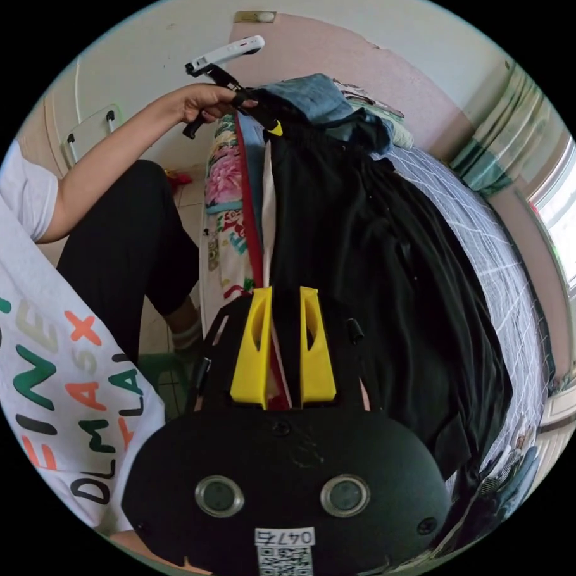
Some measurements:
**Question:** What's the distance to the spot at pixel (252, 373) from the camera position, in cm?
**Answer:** 7 cm.

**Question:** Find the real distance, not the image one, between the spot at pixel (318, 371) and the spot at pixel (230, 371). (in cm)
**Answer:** 4 cm.

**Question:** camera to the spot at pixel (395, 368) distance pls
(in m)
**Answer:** 0.20 m.

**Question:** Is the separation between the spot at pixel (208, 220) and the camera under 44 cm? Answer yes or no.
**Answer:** Yes.

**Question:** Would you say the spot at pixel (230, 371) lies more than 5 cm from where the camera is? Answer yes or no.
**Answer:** Yes.

